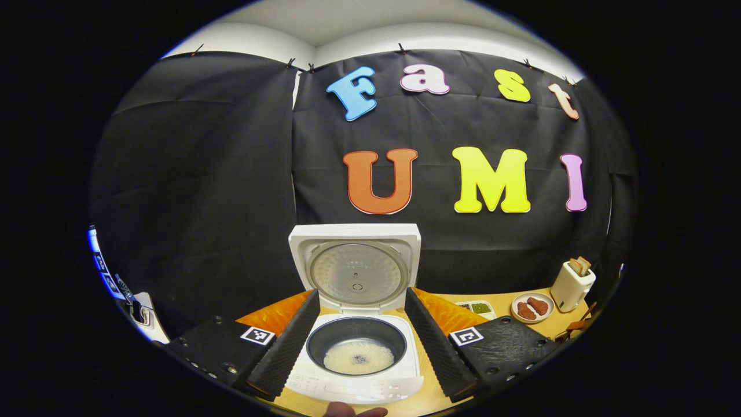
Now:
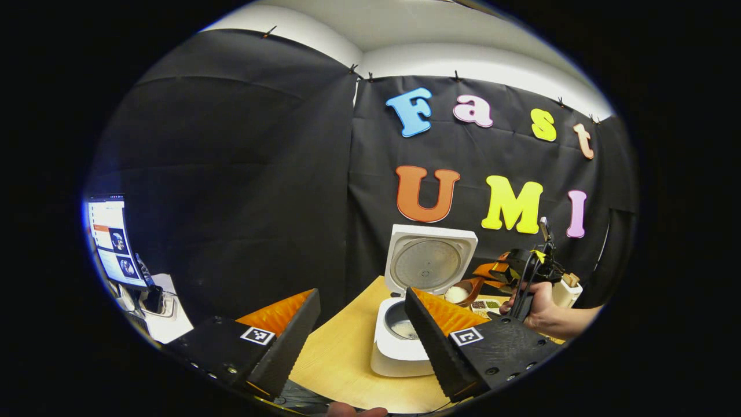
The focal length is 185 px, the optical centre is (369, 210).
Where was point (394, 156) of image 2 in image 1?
[340, 144]
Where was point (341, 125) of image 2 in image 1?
[279, 122]
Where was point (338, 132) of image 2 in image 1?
[276, 130]
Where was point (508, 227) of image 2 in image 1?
[490, 208]
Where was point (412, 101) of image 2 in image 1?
[353, 81]
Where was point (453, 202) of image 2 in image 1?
[414, 186]
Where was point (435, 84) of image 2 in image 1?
[378, 61]
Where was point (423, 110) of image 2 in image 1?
[366, 88]
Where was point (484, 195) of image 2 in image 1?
[452, 172]
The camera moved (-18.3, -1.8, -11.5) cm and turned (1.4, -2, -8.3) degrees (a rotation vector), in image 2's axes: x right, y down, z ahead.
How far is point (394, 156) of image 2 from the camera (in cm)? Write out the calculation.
Match in image 1: (340, 144)
Lens distortion: too large to triangulate
Estimated depth ≈ 89.6 cm
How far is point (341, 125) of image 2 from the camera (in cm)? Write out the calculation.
Match in image 1: (279, 122)
Lens distortion: too large to triangulate
Estimated depth ≈ 84.6 cm
